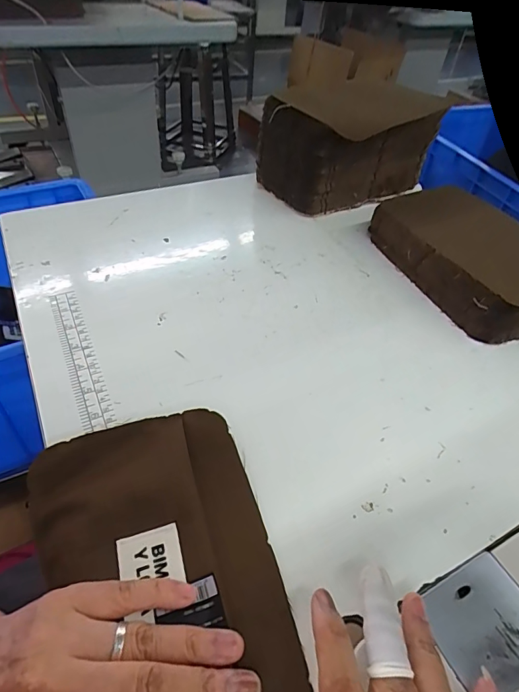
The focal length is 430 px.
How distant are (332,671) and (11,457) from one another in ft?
1.592

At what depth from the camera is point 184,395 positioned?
0.327 m

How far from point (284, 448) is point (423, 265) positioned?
0.824 ft

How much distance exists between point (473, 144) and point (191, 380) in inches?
45.82

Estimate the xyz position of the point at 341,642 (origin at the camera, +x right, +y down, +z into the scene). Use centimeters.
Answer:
(3.7, 13.2, 19.1)

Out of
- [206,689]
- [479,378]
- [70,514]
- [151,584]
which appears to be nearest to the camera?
[206,689]

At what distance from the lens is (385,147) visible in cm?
49.2

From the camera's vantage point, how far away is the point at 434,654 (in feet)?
0.652

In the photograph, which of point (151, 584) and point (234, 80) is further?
point (234, 80)

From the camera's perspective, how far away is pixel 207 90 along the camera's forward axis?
2186 millimetres

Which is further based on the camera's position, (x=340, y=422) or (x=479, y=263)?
(x=479, y=263)

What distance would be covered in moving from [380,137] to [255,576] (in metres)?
0.455

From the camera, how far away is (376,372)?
0.357 meters

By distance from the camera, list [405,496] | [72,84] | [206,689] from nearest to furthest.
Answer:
1. [206,689]
2. [405,496]
3. [72,84]

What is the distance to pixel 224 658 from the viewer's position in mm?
208

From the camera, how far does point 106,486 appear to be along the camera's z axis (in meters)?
0.263

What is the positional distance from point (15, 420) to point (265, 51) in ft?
8.783

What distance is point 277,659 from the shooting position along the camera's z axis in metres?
0.215

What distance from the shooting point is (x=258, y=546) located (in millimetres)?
250

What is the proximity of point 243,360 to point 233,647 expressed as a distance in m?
0.198

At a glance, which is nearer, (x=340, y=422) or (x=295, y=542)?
(x=295, y=542)

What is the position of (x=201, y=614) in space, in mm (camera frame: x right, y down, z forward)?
(-31, 141, 225)

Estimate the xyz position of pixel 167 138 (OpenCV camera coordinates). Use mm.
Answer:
(-501, -1130, 2321)
